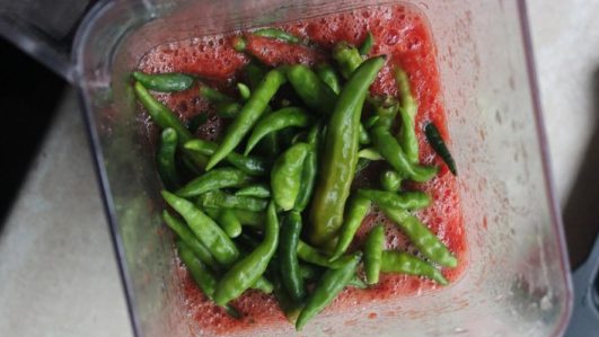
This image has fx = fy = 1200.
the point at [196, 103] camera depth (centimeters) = 50
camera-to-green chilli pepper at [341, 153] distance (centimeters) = 48
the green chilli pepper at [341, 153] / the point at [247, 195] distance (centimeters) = 4
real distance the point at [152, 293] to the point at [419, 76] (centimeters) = 15
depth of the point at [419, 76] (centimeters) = 51
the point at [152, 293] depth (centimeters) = 47
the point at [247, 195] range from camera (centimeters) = 49
